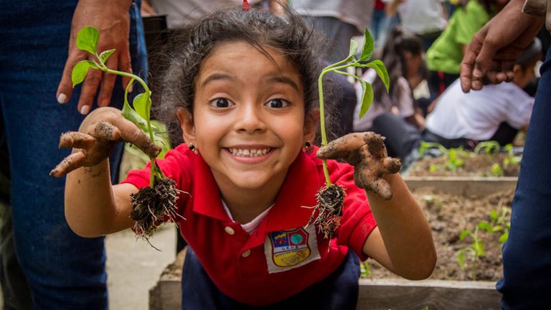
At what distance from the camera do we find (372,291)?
2.08 metres

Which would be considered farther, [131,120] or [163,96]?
[163,96]

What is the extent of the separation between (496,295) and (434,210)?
1.26 m

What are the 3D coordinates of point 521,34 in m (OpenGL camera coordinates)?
(0.78, 0.38, -1.87)

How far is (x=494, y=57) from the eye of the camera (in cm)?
193

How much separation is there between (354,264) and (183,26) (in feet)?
3.11

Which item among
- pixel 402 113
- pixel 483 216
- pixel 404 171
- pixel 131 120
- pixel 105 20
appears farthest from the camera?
pixel 402 113

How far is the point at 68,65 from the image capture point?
161cm

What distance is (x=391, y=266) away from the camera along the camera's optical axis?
1.45 m

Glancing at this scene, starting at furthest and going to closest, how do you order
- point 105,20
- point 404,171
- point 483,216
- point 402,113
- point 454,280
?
point 402,113 > point 404,171 > point 483,216 > point 454,280 > point 105,20

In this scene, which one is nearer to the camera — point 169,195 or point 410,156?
point 169,195

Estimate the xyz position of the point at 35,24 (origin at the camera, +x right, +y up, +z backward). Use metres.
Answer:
(-0.70, 0.38, -1.71)

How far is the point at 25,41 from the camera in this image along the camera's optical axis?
171 centimetres

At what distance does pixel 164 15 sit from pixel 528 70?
333cm

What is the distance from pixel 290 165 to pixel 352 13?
180 centimetres

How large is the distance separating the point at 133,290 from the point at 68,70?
6.01ft

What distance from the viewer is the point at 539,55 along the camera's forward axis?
4.53 m

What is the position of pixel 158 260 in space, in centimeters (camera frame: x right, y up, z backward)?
(-72, -65, -361)

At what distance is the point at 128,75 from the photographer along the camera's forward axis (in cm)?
133

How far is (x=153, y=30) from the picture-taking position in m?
2.29

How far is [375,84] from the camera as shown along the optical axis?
16.4ft

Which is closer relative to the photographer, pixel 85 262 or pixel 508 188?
pixel 85 262

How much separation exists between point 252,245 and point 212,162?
0.27 meters
